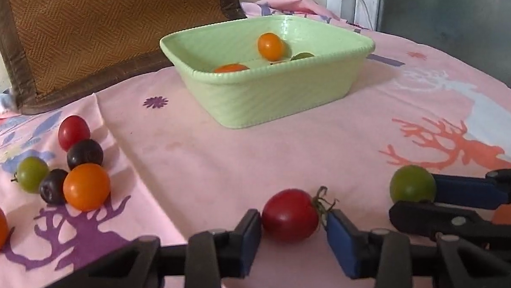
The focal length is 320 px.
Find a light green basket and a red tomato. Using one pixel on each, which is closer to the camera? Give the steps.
Light green basket: at (267, 92), depth ≈ 23.0 cm
Red tomato: at (289, 215), depth ≈ 14.2 cm
Compare the depths: 14.2 < 23.0
Answer: red tomato
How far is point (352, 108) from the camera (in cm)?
27.9
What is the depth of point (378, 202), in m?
0.19
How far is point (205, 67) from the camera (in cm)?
34.2
